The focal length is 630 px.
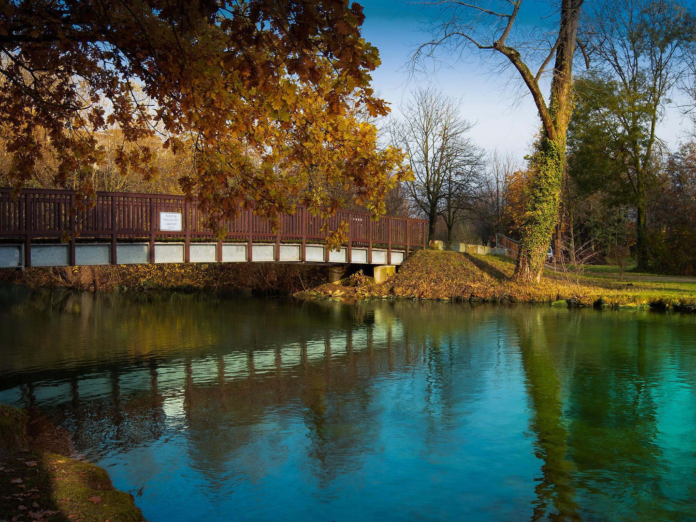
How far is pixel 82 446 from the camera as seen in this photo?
8241 millimetres

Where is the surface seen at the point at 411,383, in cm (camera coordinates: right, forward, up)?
(116, 1162, -226)

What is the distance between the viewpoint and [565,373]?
40.5ft

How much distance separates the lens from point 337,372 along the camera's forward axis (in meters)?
12.6

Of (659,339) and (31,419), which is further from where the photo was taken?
(659,339)

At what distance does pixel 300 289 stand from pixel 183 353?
14786 mm

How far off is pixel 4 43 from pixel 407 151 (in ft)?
93.2

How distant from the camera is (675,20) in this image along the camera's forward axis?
30.7m

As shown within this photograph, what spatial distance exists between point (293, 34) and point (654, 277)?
90.4 ft

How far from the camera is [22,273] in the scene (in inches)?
1391

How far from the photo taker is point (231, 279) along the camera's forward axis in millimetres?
32284

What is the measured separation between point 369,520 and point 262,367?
7251 mm

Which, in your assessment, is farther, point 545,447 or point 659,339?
point 659,339

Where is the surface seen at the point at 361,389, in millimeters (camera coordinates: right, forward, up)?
(243, 11173, -2287)

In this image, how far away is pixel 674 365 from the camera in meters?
12.7

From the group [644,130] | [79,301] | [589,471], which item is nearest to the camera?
[589,471]

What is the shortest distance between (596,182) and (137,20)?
31579mm

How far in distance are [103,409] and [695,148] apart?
142 ft

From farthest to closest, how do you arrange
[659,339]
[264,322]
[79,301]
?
1. [79,301]
2. [264,322]
3. [659,339]

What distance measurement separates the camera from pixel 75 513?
5.31 metres

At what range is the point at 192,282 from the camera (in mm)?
32712

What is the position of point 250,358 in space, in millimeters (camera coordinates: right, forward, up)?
(-2212, 14271, -2222)
